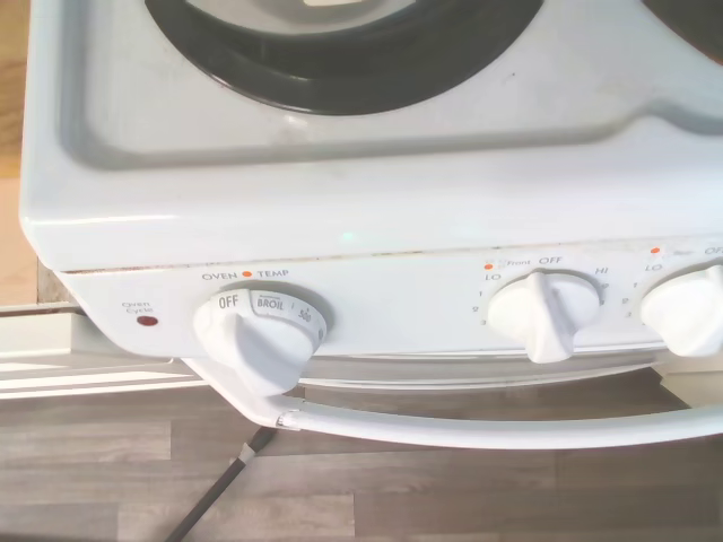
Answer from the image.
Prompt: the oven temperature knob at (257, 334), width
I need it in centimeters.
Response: ~5 centimeters.

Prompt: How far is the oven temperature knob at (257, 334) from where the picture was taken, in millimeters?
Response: ~297 millimeters.

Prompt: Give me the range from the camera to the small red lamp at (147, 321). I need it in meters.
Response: ~0.32 meters.

